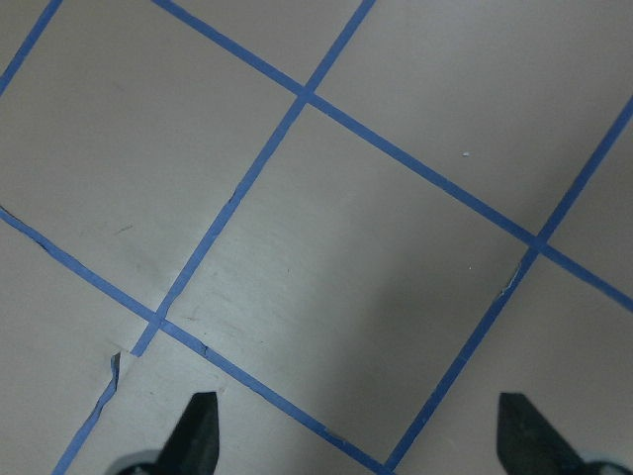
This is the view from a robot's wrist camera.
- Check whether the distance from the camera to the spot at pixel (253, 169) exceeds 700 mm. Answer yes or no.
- No.
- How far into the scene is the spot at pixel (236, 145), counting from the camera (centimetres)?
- Approximately 40.6 cm.
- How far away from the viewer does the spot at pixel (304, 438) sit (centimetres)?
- Approximately 40.8 cm.
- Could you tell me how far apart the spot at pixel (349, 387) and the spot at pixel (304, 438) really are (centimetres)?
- Approximately 6.2 cm.
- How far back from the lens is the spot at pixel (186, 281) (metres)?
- Approximately 0.411 m.
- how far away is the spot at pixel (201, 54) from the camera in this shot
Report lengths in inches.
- Approximately 16.0 in.
